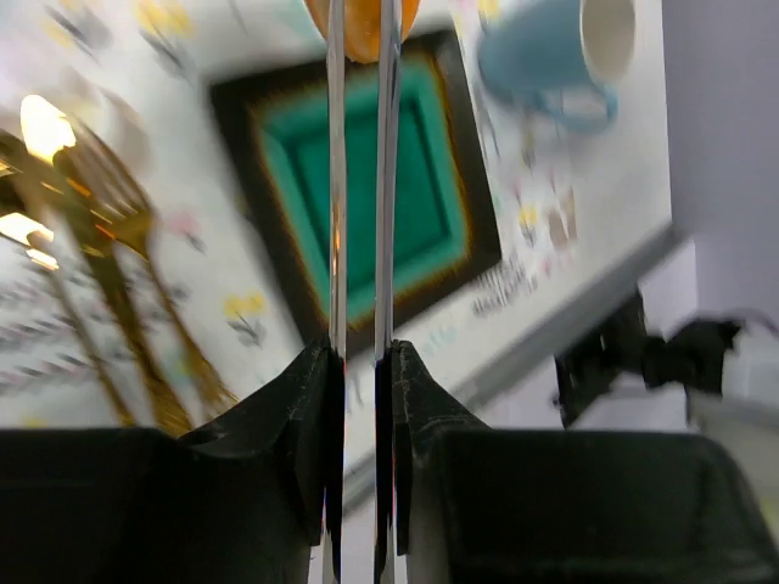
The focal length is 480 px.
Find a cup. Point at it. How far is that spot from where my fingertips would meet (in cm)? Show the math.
Where the fingertips would meet: pixel (363, 350), depth ≈ 14.9 cm
Cup: pixel (558, 45), depth ≈ 35.3 cm
Ahead = object depth - fingertip depth = 35.3 - 14.9 = 20.4 cm
Right of the fingertips ≈ 13.8 cm
Down from the fingertips ≈ -20.4 cm
Straight-line distance = sqrt(ahead^2 + right^2 + down^2) = sqrt(20.4^2 + 13.8^2 + (-20.4)^2) = 32.0 cm
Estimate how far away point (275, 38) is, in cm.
30.6
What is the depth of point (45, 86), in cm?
23.9
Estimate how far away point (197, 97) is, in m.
0.283
